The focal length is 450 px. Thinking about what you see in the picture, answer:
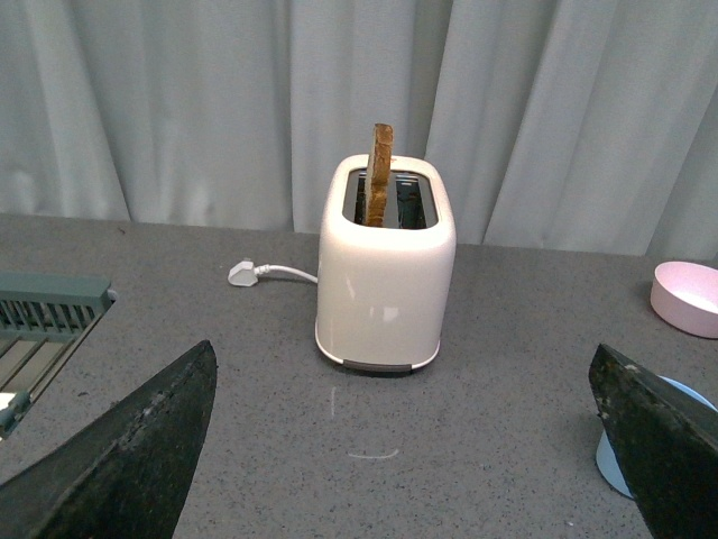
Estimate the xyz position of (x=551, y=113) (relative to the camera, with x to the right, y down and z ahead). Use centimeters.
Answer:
(25.8, -21.7, 59.4)

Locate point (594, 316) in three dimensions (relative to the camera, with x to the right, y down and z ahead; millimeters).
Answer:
(309, 52, 583)

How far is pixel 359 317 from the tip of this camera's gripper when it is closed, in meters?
0.33

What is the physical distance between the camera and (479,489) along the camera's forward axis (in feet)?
1.23

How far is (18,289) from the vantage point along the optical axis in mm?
568

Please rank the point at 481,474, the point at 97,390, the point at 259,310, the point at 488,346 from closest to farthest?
the point at 481,474
the point at 97,390
the point at 488,346
the point at 259,310

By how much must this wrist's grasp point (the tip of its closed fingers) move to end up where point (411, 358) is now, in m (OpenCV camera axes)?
(0.044, 0.067, 0.362)

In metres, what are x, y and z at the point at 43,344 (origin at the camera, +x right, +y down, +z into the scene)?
(-0.408, 0.088, 0.575)

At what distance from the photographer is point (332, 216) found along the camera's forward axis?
0.42 meters

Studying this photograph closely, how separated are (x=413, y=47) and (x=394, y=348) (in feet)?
1.31

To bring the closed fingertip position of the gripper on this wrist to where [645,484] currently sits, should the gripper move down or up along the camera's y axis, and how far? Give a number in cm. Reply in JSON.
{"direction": "down", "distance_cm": 2.0}

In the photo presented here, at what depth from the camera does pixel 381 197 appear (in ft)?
1.30

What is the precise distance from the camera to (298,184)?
695 mm

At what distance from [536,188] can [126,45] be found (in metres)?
0.61

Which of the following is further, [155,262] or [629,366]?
[155,262]

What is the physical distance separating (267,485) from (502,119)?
54.6 centimetres

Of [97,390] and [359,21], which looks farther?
[359,21]

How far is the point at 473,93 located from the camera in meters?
0.60

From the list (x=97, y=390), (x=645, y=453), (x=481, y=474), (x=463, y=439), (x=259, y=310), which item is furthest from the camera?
(x=259, y=310)

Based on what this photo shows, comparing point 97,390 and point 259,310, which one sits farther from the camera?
point 259,310

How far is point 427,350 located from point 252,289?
0.26 metres

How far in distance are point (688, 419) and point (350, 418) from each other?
14.91 inches

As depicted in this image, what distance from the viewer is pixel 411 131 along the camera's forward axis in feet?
2.14

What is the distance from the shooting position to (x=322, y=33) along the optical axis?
0.57 meters

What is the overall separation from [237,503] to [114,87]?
1.942ft

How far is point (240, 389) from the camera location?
0.45 meters

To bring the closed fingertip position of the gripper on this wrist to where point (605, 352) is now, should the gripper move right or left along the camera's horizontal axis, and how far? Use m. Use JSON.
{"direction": "right", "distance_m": 0.043}
